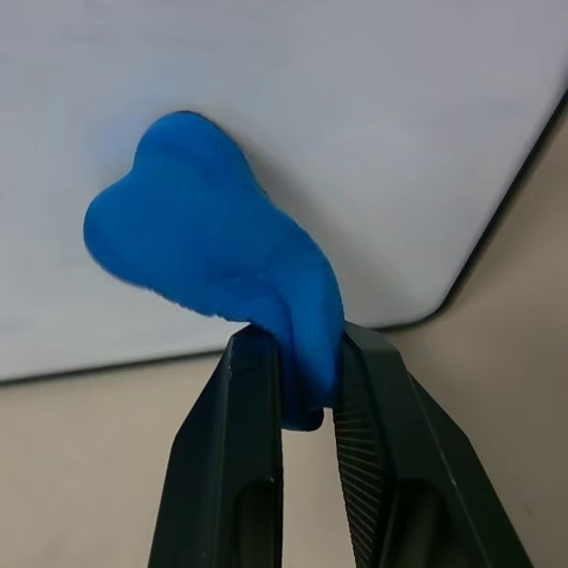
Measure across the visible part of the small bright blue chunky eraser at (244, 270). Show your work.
Physical size: about 5.0 cm
Opposite edges: (130, 171), (337, 351)
Size in pixels = sqrt((337 - 130)^2 + (351 - 171)^2) = 274 px
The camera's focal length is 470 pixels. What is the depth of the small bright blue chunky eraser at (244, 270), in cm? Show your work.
Distance from the camera = focal length * physical size / size in pixels = 470 * 5.0 / 274 = 8.6 cm
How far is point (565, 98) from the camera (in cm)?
9.4
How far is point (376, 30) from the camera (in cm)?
7.9
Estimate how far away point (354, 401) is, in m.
0.074
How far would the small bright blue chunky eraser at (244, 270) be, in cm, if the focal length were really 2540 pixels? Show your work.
Distance from the camera = focal length * physical size / size in pixels = 2540 * 5.0 / 274 = 46.4 cm
